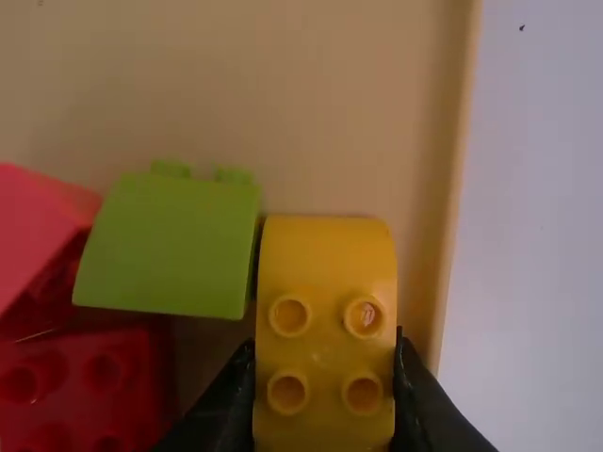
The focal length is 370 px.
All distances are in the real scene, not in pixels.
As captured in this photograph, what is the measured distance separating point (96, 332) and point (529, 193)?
12.1cm

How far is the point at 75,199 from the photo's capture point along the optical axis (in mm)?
83

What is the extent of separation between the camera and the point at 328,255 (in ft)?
0.257

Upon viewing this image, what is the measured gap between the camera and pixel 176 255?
7.3 cm

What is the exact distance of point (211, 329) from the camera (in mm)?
101

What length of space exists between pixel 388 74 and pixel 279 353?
8.2cm

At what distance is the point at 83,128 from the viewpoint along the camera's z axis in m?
0.104

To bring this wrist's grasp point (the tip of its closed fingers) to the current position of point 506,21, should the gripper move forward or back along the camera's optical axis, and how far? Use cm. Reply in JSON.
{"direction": "forward", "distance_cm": 1.8}

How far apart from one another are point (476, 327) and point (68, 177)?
0.123 meters

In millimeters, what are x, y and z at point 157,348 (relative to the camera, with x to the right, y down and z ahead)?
(-36, 28, 86)

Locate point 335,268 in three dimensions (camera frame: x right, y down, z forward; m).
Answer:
(0.005, 0.008, 0.077)

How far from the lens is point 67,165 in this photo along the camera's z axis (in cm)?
10.2

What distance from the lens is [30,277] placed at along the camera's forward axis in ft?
0.236

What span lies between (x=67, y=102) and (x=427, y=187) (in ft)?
0.346

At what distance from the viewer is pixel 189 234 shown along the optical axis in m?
0.075

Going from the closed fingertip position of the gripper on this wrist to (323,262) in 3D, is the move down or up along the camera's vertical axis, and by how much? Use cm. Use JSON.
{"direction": "up", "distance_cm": 2.8}

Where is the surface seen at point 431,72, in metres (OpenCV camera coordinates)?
(0.036, -0.047, 0.109)

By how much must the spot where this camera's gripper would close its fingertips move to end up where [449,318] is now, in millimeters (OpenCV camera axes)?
(40, -9, 11)

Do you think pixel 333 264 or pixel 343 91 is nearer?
pixel 333 264

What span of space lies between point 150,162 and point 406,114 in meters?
0.075

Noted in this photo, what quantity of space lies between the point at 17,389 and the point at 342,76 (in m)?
0.110

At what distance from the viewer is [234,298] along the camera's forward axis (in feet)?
0.231

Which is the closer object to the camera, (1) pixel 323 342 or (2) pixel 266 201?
(1) pixel 323 342

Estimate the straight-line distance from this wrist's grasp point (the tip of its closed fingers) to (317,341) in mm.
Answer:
24

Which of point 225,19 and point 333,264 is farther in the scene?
point 225,19
